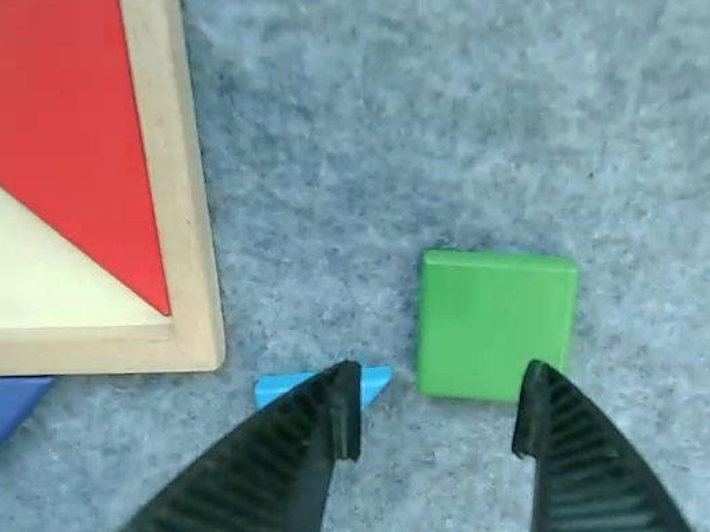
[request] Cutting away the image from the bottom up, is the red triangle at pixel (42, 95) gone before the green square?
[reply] no
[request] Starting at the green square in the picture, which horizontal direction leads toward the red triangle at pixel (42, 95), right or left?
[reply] left
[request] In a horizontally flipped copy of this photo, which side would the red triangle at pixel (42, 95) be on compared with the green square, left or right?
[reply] right
